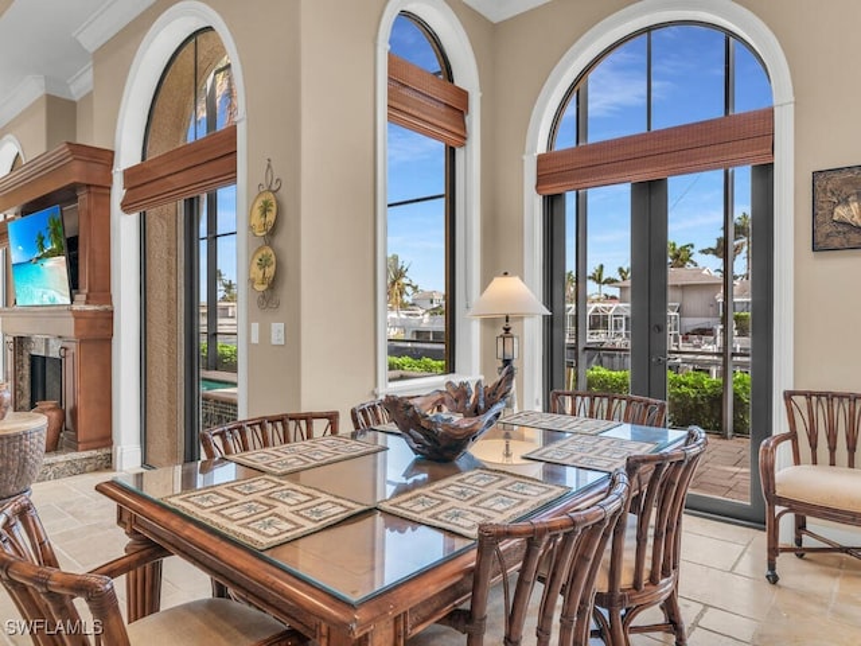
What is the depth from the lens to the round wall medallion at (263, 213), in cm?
311.1
